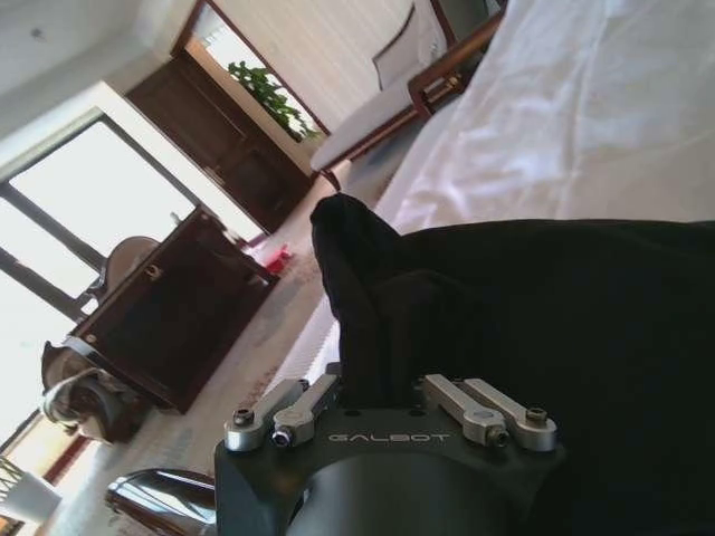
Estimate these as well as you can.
* **pixel x=276, y=229 to pixel x=41, y=286 depth separation:** 1.1 m
* **pixel x=351, y=126 or pixel x=674, y=197 farther away:** pixel x=351, y=126
* **viewer distance to pixel x=369, y=25:** 3.6 m
